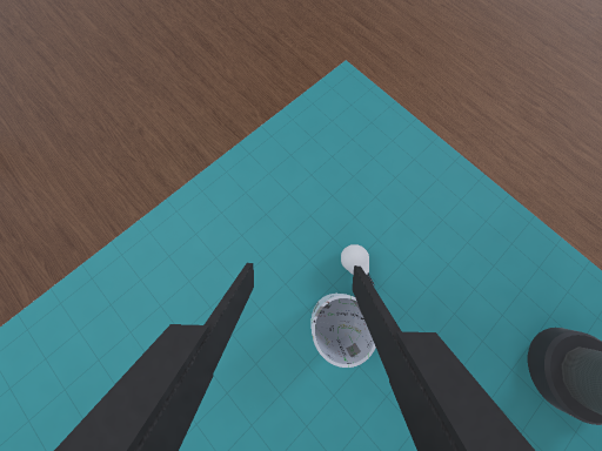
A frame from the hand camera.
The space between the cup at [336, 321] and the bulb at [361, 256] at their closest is 1.5 centimeters.
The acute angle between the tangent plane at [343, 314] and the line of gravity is 90 deg.
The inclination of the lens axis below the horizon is 77 deg.
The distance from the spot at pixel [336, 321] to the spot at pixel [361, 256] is 8.4 centimeters.
